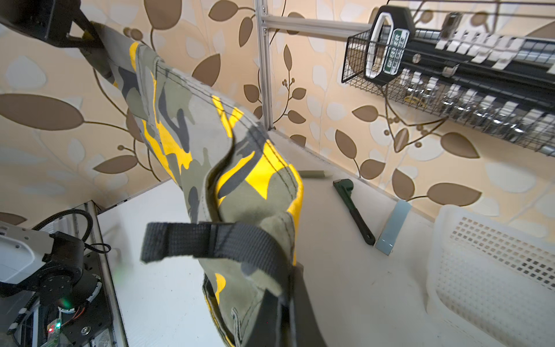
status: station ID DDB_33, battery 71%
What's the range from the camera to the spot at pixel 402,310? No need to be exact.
The spot at pixel 402,310 sits about 0.40 m away.
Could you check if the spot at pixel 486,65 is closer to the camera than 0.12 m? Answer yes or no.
No
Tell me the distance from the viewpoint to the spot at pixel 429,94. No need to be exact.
The spot at pixel 429,94 sits about 0.35 m away.
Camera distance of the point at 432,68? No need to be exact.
It's roughly 0.33 m from the lens.
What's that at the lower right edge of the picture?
It's a white plastic basket with holes in it.
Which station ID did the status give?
DDB_33
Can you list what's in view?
There's a camouflage fabric item with a black strap, a white perforated basket, a wall-mounted wire basket with tools, a dark green tool, a light blue strip, and some robot hardware on a white table.
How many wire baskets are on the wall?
Just one
